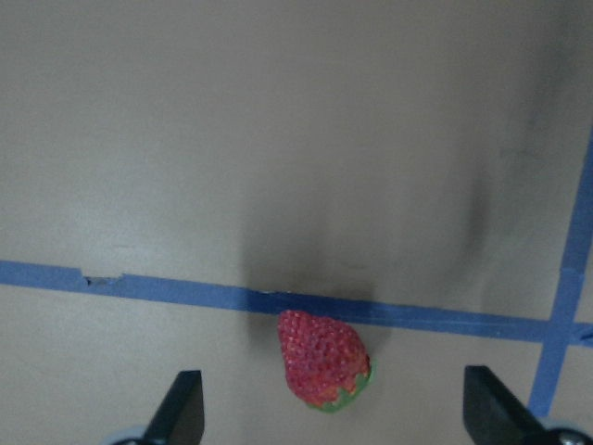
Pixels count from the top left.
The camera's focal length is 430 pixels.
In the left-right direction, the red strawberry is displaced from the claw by 3 millimeters to the left.
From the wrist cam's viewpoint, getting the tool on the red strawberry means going up.
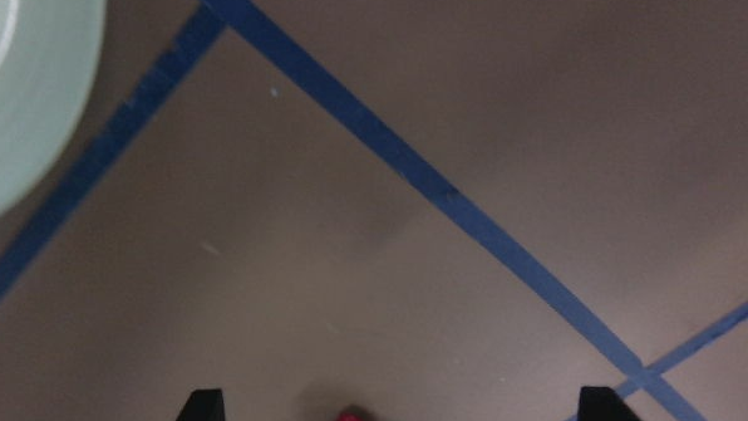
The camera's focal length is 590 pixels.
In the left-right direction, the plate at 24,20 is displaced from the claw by 105 millimeters to the left.
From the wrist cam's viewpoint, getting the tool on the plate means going up.
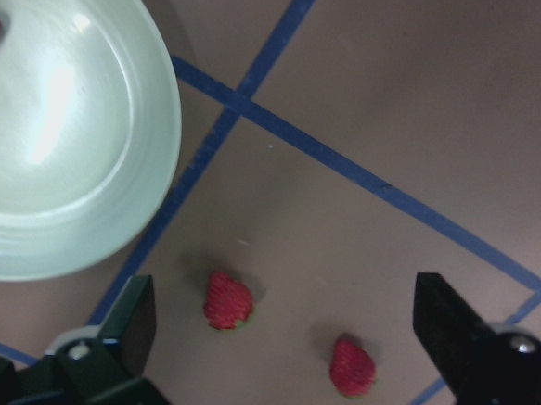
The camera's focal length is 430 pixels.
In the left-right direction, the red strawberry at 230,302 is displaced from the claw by 27 millimeters to the left.
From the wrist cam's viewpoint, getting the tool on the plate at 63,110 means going up.
